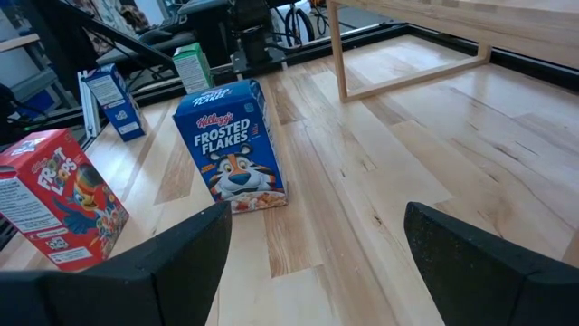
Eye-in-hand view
Q: For a grab at the centre of this view, which way would the grab be too far relative to the green box near [190, 59], left or right?
A: right
Q: Which vertical edge of the frame is not the closest one to the red box near [61, 205], left or right?
A: right
Q: Is the strip of image to the left of the red box near [61, 205] narrower than the strip to its right?
A: yes
